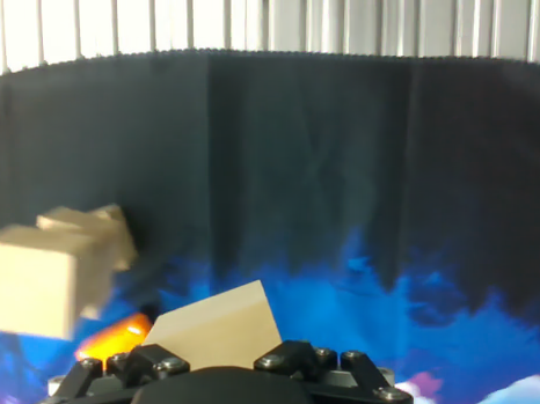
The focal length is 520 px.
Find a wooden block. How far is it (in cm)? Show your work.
Pixel: (34, 261)
Opposite edges: (27, 333), (40, 231)
Size in pixels = sqrt((40 - 27)^2 + (333 - 231)^2) = 103 px
Physical size ≈ 7.3 cm
Distance from the camera = focal length * physical size / size in pixels = 520 * 7.3 / 103 = 36.9 cm
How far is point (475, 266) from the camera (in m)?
0.591
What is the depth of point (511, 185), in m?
0.578
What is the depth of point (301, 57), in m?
0.561
